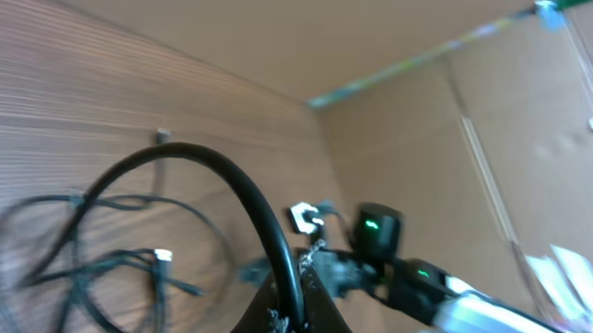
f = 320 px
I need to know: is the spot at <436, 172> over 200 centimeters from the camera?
No.
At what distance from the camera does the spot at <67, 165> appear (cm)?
33.0
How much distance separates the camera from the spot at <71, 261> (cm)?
30.4
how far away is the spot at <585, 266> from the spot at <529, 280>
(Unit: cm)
13.3
